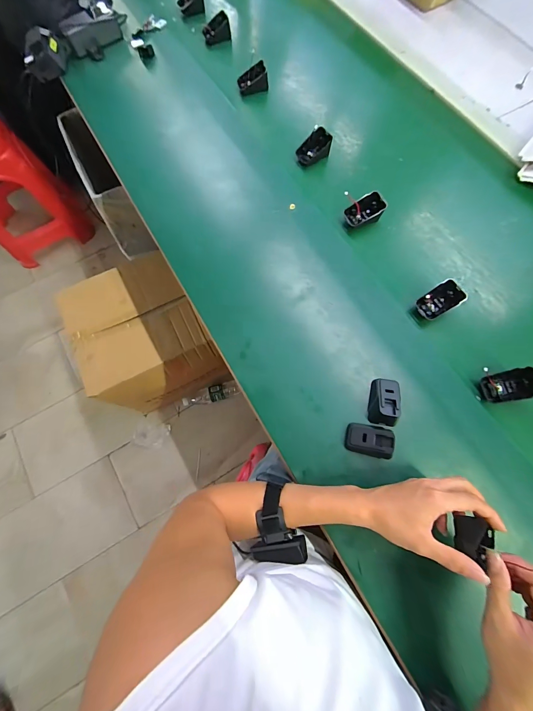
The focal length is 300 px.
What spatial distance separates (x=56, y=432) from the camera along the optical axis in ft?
3.923

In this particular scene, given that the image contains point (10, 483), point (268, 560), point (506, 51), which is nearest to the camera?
point (268, 560)

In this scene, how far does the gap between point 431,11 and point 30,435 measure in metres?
1.868

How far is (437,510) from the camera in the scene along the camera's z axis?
1.057ft

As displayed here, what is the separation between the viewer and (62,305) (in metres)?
0.887

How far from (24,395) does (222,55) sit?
1.384m

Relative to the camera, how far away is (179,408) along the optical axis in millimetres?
1193

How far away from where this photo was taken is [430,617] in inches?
15.29

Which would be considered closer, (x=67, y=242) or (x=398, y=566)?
(x=398, y=566)

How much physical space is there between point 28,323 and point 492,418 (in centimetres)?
170.1

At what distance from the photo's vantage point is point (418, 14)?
767mm

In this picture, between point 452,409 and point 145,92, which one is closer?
point 452,409

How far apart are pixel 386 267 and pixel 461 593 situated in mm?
489

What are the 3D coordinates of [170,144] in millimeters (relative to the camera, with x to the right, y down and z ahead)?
(-218, -477, 673)

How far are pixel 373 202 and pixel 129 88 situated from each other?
675mm

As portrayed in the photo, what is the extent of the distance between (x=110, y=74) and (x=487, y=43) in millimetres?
920

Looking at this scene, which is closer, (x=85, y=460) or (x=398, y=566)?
(x=398, y=566)

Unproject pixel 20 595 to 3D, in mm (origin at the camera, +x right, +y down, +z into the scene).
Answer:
(-864, 844, 1043)

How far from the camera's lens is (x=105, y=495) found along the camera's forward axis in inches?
44.87

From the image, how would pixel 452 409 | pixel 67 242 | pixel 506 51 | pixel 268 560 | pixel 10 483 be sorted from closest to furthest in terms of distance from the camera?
pixel 268 560 → pixel 452 409 → pixel 506 51 → pixel 10 483 → pixel 67 242

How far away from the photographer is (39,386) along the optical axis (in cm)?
125.9

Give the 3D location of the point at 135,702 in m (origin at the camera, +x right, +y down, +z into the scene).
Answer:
(-0.062, 0.163, 0.140)

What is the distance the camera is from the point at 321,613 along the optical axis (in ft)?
0.763
